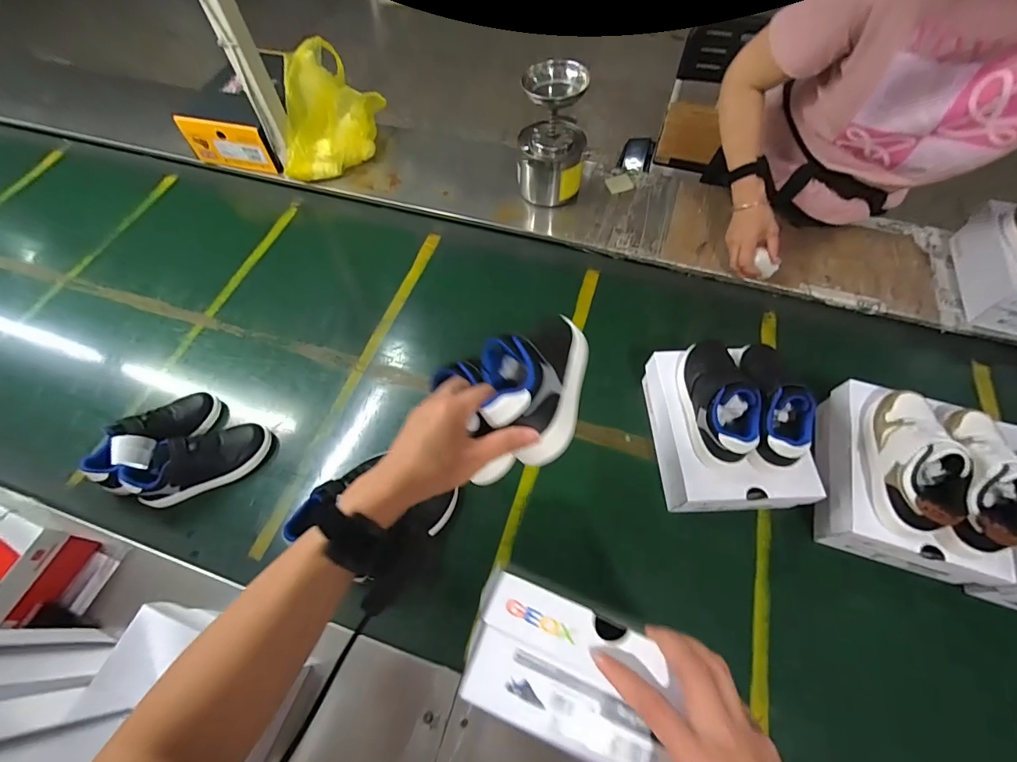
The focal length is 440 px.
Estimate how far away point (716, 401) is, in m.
0.57
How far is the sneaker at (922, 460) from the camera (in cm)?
57.1
